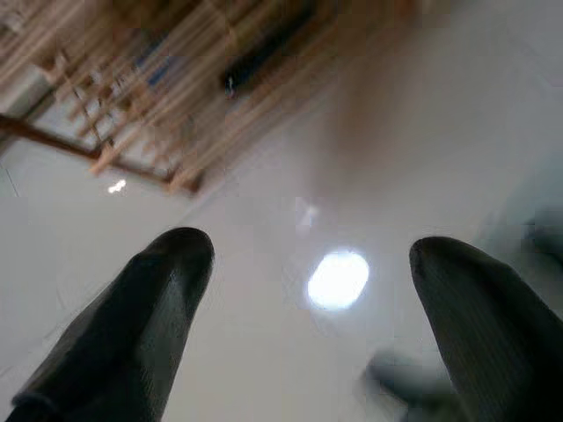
What's the camera depth reading for point 63,303? [inches] Number only. 34.2
Taking 5.9 inches as the threshold, is point 79,323 beyond it from the camera? Reply YES or NO. NO
Determine whether point 510,295 or point 308,264 is closer to the camera. point 510,295
